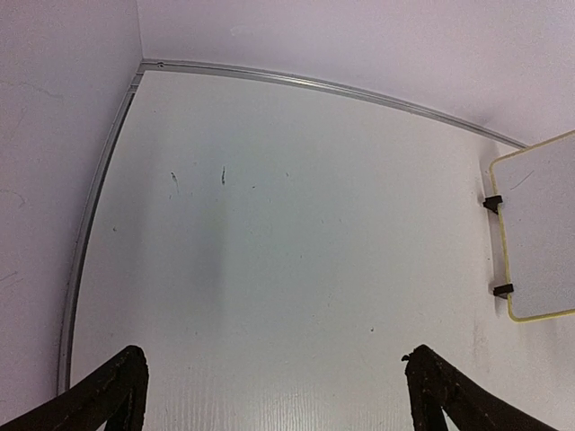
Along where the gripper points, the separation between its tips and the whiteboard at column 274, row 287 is 20.3 centimetres.
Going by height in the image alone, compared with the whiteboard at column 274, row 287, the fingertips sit lower.
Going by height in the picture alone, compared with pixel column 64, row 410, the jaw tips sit higher.
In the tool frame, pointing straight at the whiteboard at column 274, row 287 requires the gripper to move down.
